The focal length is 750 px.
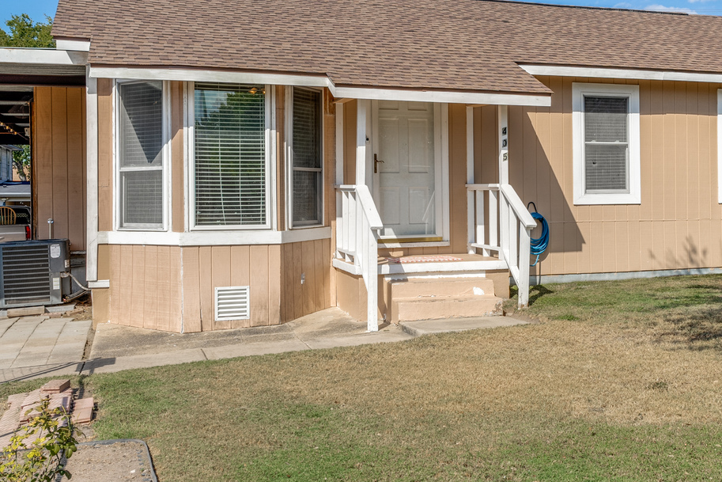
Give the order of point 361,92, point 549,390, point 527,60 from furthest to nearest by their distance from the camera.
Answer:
point 527,60
point 361,92
point 549,390

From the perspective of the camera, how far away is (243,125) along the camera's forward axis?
7864mm

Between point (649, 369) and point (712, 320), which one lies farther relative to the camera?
point (712, 320)

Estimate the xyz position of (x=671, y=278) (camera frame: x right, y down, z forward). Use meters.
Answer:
(4.30, 0.52, 10.07)

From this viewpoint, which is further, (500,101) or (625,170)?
(625,170)

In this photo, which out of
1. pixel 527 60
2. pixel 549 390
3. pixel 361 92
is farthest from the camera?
pixel 527 60

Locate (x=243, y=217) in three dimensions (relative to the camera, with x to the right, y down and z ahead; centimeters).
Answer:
(-120, -26, 793)

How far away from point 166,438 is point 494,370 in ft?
7.98

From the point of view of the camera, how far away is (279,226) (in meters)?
8.01

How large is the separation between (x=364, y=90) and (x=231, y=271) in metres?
2.31

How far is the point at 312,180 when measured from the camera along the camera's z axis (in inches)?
335

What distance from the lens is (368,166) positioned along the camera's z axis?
28.5 ft

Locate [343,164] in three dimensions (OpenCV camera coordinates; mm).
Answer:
(-189, -895, 8692)

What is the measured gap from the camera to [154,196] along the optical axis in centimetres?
801

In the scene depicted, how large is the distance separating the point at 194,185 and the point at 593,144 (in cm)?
533

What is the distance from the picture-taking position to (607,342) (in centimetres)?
636

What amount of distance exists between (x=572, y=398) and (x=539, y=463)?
1176 mm

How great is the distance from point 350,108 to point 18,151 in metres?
32.7

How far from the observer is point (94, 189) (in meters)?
8.18

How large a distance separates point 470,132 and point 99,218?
431 centimetres

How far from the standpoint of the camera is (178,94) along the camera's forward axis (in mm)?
7738

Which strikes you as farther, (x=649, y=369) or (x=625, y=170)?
(x=625, y=170)

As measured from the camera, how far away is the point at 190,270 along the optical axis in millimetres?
7830
